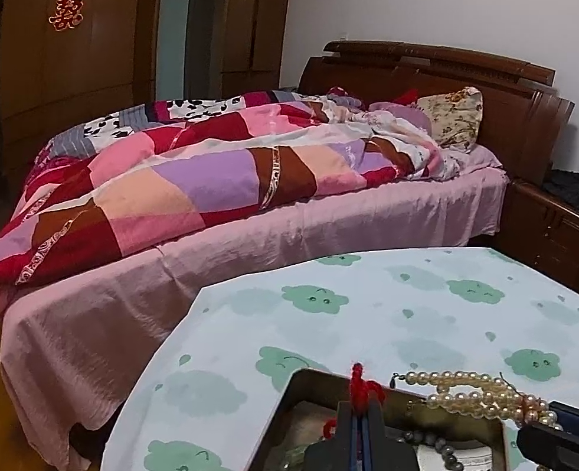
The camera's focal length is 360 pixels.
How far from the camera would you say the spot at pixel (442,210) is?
About 1.232 meters
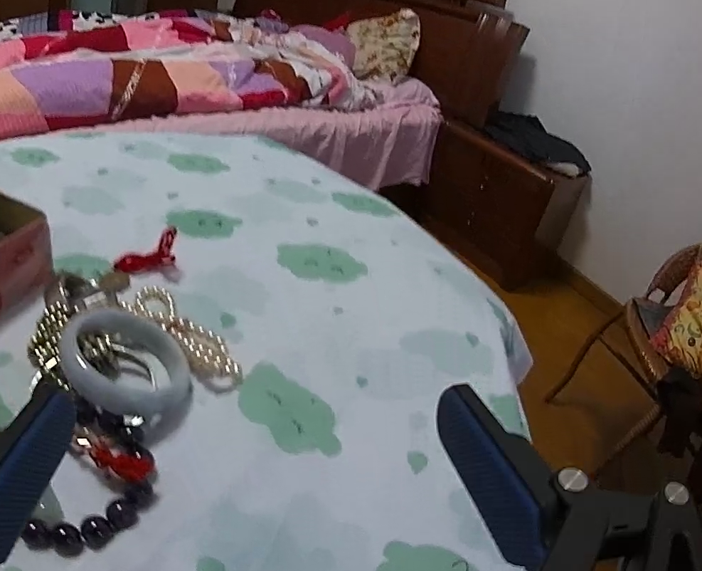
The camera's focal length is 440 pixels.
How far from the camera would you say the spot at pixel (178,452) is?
About 0.188 meters
